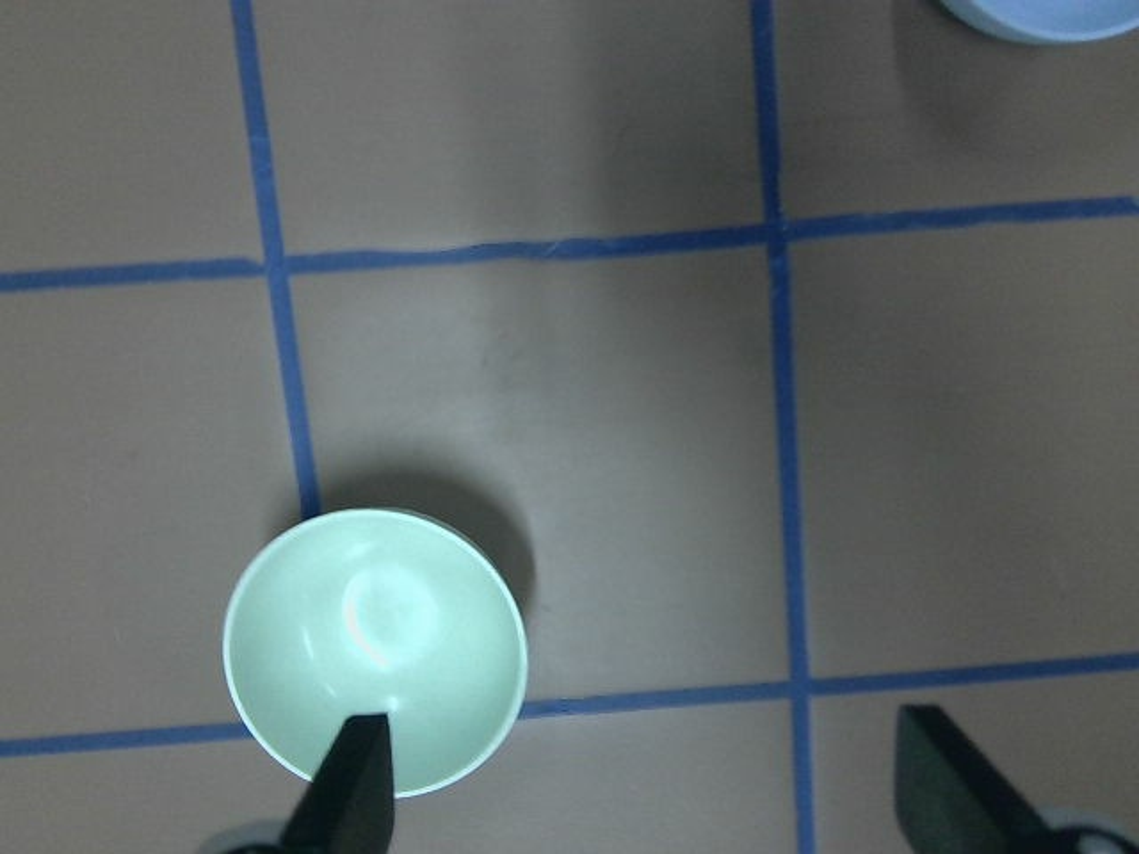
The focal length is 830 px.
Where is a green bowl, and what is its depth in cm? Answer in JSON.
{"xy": [369, 612], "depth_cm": 41.5}
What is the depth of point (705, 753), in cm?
44.2
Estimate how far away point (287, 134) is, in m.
0.388
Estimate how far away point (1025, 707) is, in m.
0.442
